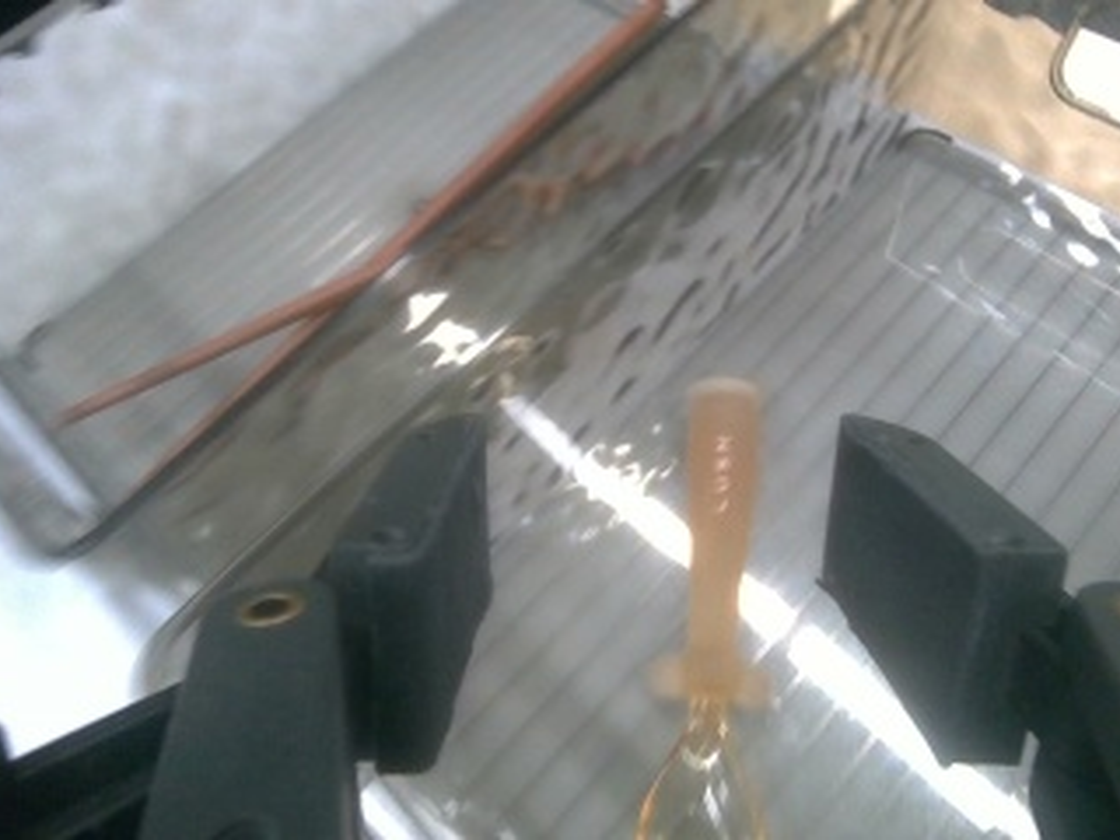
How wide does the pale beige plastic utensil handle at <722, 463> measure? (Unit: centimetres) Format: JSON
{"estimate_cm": 1.5}
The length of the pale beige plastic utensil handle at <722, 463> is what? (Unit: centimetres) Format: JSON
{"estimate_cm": 7.7}
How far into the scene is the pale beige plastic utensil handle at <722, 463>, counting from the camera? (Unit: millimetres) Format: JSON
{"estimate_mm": 190}
